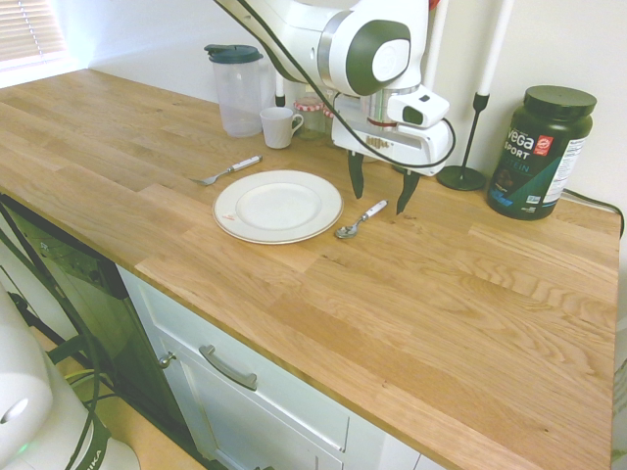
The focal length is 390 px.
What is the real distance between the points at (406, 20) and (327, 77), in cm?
11.6
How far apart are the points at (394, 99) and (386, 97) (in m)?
0.011
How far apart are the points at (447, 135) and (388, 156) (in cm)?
9.4
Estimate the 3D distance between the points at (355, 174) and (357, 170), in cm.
1.0
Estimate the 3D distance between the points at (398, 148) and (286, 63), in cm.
20.8
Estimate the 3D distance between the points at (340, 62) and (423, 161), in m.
0.208
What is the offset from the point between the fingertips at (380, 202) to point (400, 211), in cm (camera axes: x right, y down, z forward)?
2.8, 1.8, -3.5
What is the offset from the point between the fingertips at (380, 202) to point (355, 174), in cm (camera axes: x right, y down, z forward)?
-4.7, -4.8, -1.0
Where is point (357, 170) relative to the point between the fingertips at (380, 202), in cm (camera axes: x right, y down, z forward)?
-4.4, -5.4, -1.8
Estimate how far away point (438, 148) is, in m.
0.548
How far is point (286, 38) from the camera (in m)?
0.486
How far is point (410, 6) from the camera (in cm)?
46.6
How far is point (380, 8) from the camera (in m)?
0.444
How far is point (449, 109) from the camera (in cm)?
54.9
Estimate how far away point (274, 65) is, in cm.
52.6
